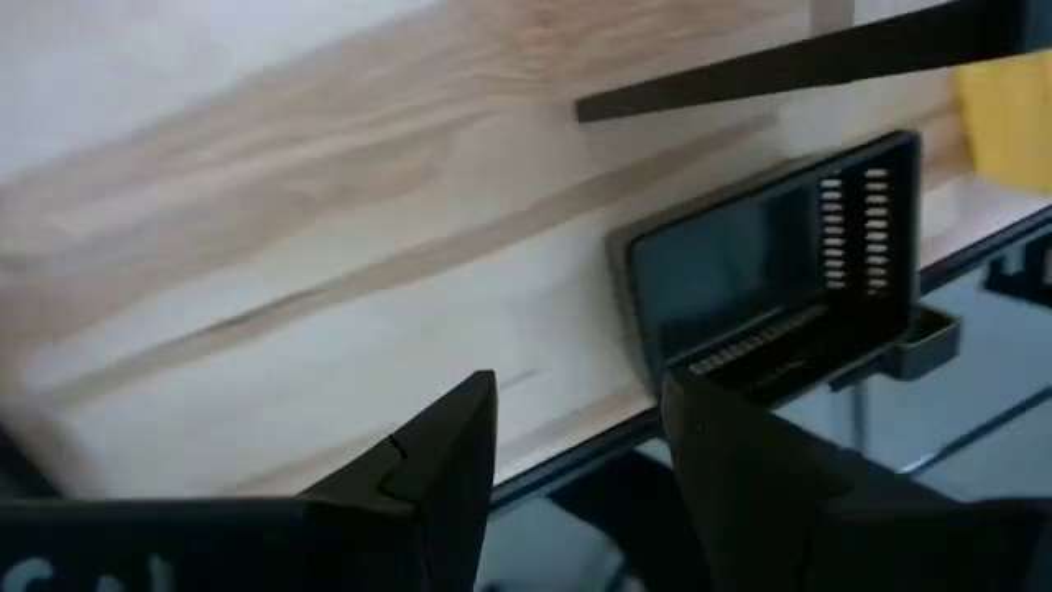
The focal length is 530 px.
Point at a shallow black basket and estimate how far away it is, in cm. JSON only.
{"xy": [768, 277], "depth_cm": 31.1}
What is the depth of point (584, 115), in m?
0.247
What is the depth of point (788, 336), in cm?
30.5
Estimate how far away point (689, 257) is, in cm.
29.0
